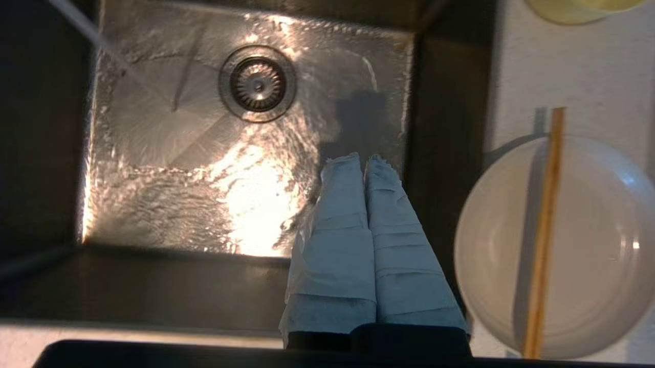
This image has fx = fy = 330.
### Given 20 inches, is the wooden chopsticks nearer the camera than that? Yes or no?
yes

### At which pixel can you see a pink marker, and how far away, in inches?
No pink marker in view, so I can't say.

### Quick one: depth of the surface at <203, 335>?
The distance between the lens and the surface at <203, 335> is 11.5 inches.

### Quick one: depth of the surface at <410, 152>?
From where the picture was taken, the surface at <410, 152> is about 19.6 inches away.

### Give an estimate of the distance between the white plate at <588, 245> and the surface at <147, 166>.
The distance from the white plate at <588, 245> to the surface at <147, 166> is 21.9 inches.

